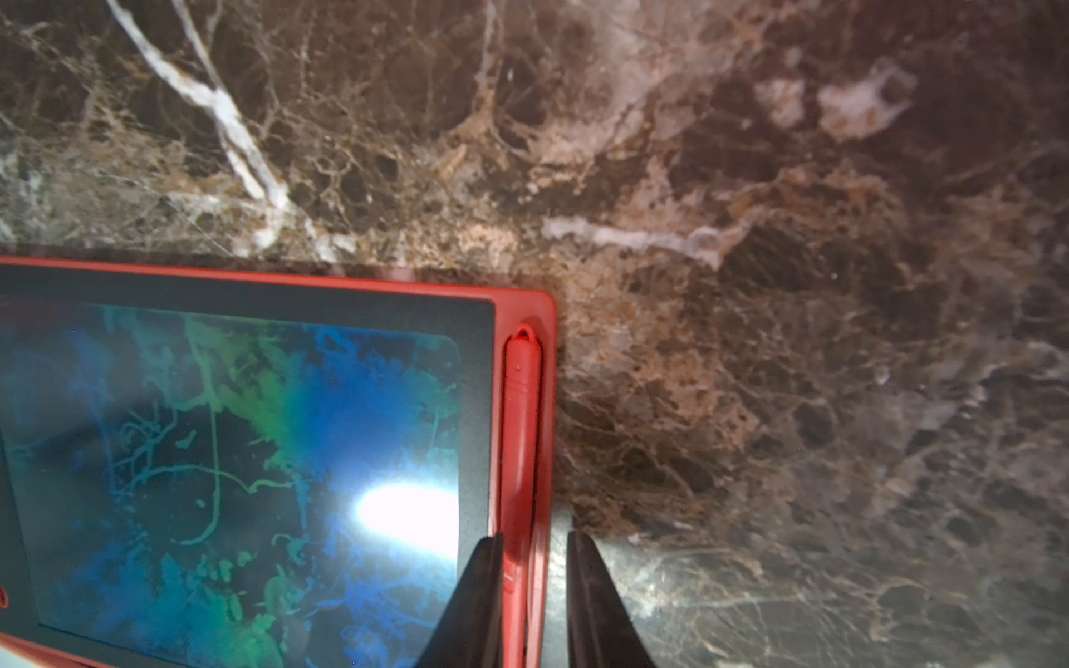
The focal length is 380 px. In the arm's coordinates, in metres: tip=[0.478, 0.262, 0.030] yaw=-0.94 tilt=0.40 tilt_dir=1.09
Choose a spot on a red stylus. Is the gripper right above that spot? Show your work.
Red stylus: at (518, 440)
Going straight down, the gripper lands at: (534, 544)
Error right in the picture: about -0.004 m
Error up in the picture: about 0.027 m
Picture right, in the arm's axes = (cos(yaw), sin(yaw)) = (cos(-0.94), sin(-0.94)) = (0.590, -0.808)
Picture up, in the arm's axes = (-sin(yaw), cos(yaw)) = (0.808, 0.590)
Move = error right * picture right + error up * picture up = -0.004 * (0.590, -0.808) + 0.027 * (0.808, 0.590) = (0.019, 0.019) m
Target = tip + move = (0.478, 0.262) + (0.019, 0.019) = (0.497, 0.281) m
Distance to move = sqrt(0.019^2 + 0.019^2) = 0.027 m
Lined up (within 0.02 m)? 0.027 >= 0.02, so no
